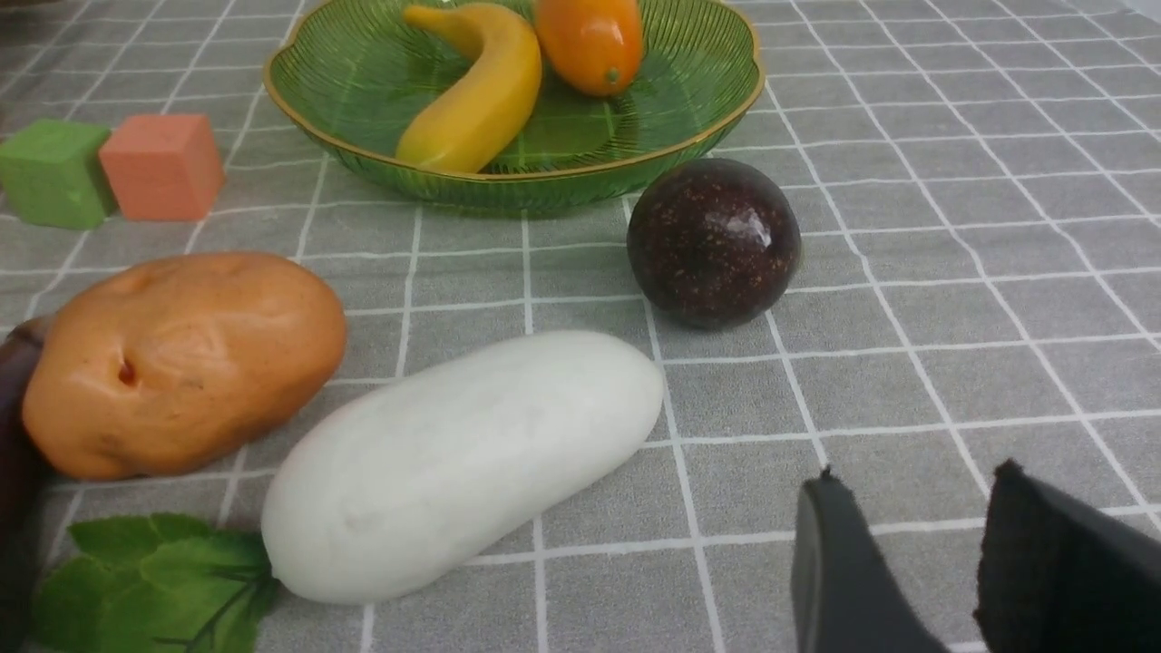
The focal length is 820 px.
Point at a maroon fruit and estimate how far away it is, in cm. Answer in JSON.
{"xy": [713, 239], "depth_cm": 29.3}
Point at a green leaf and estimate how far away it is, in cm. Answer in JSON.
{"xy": [155, 567], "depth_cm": 21.4}
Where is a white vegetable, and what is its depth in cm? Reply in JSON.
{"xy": [463, 462], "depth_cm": 22.3}
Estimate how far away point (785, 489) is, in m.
0.27
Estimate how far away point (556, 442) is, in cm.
23.5
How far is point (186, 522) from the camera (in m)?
0.23
